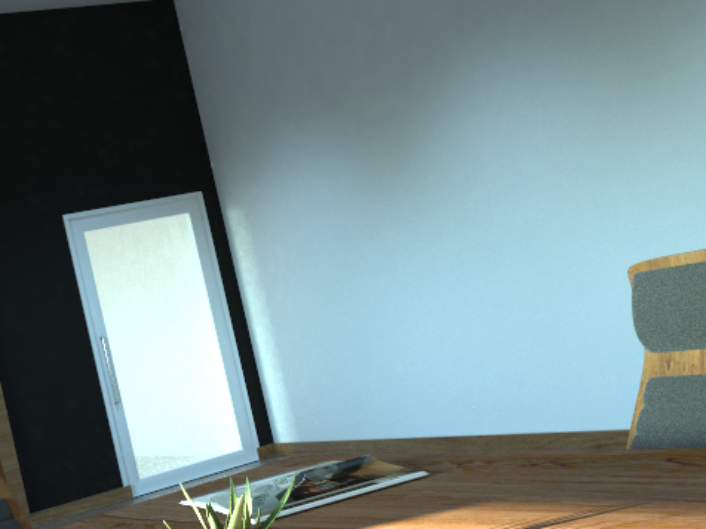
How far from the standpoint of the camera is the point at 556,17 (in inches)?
283

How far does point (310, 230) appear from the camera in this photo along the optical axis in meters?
9.41

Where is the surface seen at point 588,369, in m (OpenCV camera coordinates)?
(1.30, 0.59, 7.47)

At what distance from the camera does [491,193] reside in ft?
25.7

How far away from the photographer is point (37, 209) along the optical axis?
9.49 meters

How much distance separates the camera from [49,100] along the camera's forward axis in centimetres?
966

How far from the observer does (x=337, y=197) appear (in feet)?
29.8

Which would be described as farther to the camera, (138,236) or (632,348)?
(138,236)

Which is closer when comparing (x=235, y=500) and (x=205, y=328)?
(x=235, y=500)

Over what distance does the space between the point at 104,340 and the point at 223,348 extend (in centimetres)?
101

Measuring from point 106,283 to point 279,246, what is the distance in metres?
1.33

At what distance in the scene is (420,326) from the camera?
8.60m

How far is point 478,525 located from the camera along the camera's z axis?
2118 millimetres

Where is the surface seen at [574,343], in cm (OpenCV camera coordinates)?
(123, 44, 751)

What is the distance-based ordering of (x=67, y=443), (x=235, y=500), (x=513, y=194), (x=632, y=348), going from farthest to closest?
(x=67, y=443)
(x=513, y=194)
(x=632, y=348)
(x=235, y=500)

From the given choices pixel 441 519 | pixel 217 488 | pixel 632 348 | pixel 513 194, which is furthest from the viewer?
pixel 513 194

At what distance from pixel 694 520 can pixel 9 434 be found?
306 inches

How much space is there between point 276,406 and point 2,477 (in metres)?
6.79

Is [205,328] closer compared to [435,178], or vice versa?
[435,178]

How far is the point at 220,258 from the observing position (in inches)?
405

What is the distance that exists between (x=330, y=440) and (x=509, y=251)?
2553 mm

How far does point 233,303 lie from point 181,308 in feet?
1.48

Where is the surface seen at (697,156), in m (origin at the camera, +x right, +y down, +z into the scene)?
(1.67, -0.52, 6.63)
